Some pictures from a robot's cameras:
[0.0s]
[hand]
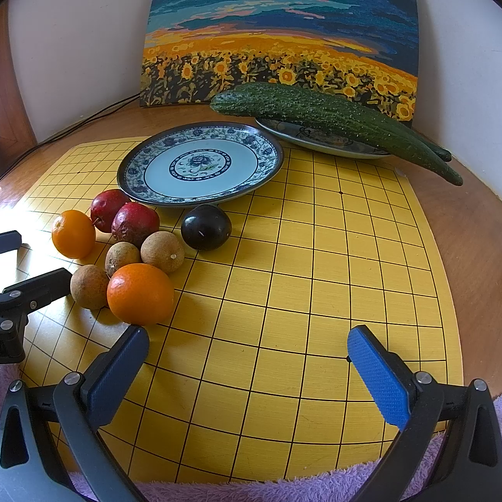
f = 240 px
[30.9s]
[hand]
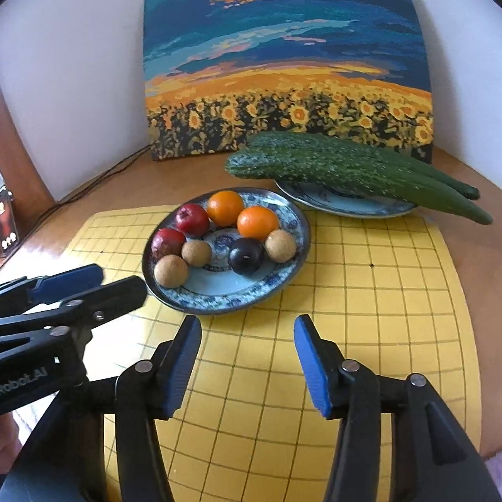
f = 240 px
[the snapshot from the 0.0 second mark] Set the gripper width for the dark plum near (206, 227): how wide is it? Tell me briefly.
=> The width across the dark plum near (206, 227) works out to 1.1 inches.
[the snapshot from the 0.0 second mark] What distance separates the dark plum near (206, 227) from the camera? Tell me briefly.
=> The dark plum near (206, 227) is at a depth of 5.1 inches.
